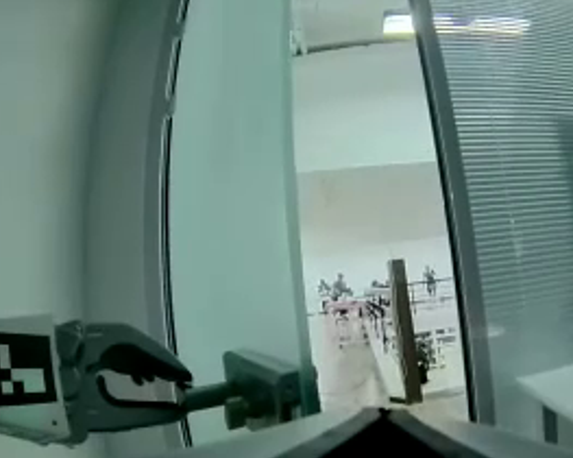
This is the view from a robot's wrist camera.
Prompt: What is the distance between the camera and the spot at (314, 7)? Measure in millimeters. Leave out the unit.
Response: 2335

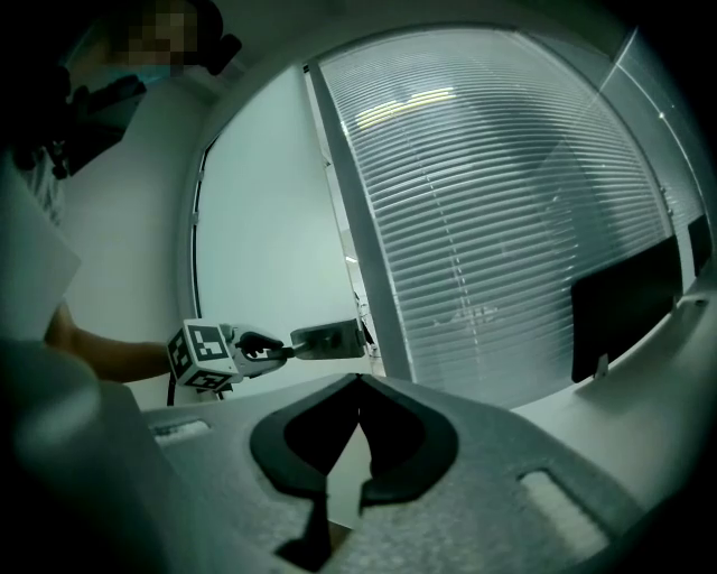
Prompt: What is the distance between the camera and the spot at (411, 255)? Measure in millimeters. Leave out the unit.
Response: 352

